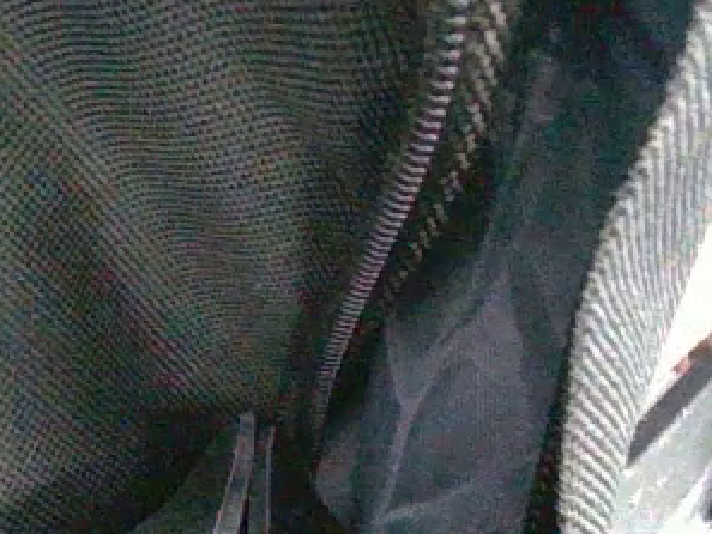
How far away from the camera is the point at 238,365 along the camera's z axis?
148mm

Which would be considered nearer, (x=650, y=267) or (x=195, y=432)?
(x=650, y=267)

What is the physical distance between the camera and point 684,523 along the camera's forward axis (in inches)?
14.03

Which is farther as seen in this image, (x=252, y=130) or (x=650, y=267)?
(x=252, y=130)

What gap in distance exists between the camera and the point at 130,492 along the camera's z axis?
5.81 inches

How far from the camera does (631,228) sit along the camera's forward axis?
9.4 centimetres

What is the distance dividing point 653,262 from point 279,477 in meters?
0.05

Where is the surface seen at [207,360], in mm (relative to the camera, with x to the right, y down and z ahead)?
(-23, 15, 147)

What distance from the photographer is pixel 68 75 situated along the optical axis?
0.406 feet

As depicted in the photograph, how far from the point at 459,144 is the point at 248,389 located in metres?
0.05

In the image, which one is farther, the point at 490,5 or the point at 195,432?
the point at 195,432

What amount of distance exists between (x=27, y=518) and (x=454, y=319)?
0.07 meters

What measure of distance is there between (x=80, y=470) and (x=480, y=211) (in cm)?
7.2

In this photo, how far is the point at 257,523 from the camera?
3.99 inches

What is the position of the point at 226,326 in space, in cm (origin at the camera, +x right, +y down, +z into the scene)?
(-2.0, 0.9, 14.5)

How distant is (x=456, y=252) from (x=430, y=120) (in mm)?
26

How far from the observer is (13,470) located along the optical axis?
135 mm

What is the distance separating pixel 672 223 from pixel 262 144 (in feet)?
0.18

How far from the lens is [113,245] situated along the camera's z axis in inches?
5.33

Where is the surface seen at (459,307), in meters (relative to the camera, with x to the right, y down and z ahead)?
(0.015, 0.006, 0.137)

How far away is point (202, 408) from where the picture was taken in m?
0.15

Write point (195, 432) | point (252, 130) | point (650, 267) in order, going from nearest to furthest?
point (650, 267) → point (252, 130) → point (195, 432)

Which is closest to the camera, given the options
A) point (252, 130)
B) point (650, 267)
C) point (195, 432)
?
point (650, 267)
